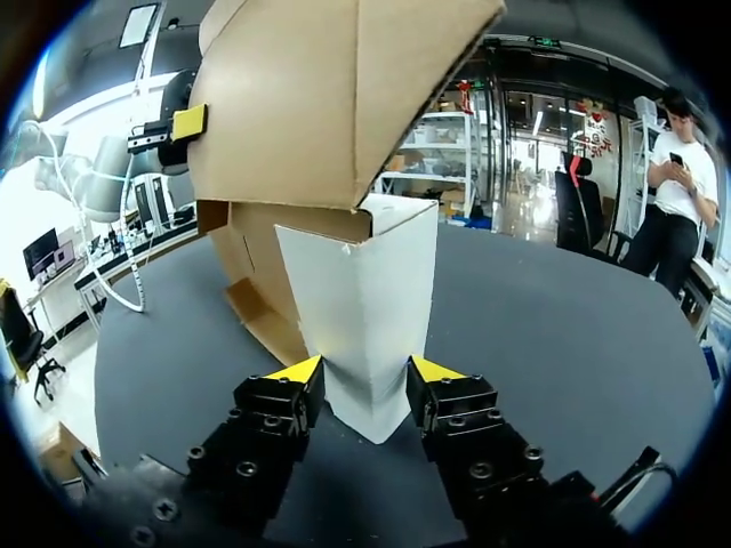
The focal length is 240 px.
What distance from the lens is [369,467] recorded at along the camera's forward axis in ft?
0.36

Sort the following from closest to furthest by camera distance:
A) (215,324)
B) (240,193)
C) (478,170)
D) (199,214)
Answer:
(240,193), (199,214), (215,324), (478,170)

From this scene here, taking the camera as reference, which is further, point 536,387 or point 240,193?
point 536,387

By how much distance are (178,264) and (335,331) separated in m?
0.55

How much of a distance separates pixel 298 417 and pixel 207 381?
156 mm

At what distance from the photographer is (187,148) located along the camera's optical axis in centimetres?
15.4

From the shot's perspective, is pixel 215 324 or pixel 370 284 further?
pixel 215 324

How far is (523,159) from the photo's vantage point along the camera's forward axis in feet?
11.16

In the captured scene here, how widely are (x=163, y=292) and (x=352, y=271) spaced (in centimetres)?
43.7

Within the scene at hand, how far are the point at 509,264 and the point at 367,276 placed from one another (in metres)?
0.34

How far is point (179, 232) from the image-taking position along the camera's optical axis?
1013 mm

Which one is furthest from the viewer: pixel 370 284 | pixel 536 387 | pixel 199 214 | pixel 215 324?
pixel 215 324

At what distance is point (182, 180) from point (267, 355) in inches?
124.45

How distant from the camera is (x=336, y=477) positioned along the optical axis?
0.335ft

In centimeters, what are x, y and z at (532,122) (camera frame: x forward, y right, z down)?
(297.1, 302.7, -277.8)

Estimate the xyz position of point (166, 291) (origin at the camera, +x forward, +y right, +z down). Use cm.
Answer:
(31.6, -35.8, 3.1)

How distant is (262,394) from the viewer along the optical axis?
0.236 ft

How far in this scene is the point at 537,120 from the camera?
113.45 inches

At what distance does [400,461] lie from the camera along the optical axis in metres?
0.11

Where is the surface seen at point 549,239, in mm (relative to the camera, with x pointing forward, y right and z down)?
(2365, 2284, -438)

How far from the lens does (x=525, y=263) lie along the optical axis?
33.1 centimetres

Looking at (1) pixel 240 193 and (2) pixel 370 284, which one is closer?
(2) pixel 370 284

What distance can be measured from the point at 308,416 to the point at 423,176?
2.71 m
